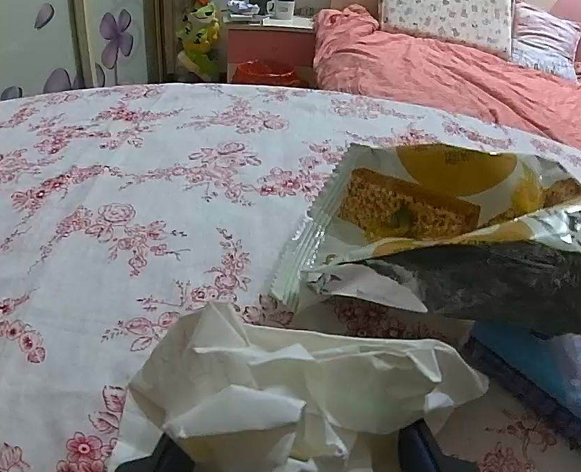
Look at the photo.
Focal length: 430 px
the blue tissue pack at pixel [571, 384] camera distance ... 0.11 m
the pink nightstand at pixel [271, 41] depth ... 1.76 m
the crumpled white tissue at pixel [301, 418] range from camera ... 0.08 m
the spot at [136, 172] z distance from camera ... 0.22 m
